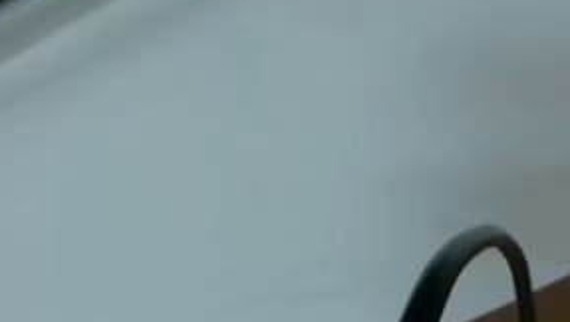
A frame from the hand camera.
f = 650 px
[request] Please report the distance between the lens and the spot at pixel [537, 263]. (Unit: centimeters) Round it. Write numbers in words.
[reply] Fifty centimetres.
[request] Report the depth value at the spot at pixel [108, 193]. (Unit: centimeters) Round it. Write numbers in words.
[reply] Thirty-eight centimetres.
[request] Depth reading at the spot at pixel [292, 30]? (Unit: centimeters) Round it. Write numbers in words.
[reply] Thirty-four centimetres.
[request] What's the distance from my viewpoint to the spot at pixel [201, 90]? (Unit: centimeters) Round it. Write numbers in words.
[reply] Thirty-five centimetres.
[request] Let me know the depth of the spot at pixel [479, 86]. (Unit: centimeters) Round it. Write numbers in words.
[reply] Thirty-nine centimetres.
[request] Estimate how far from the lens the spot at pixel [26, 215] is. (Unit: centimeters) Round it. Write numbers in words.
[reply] Thirty-eight centimetres.
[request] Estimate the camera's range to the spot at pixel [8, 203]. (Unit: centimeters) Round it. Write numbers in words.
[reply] Thirty-seven centimetres.
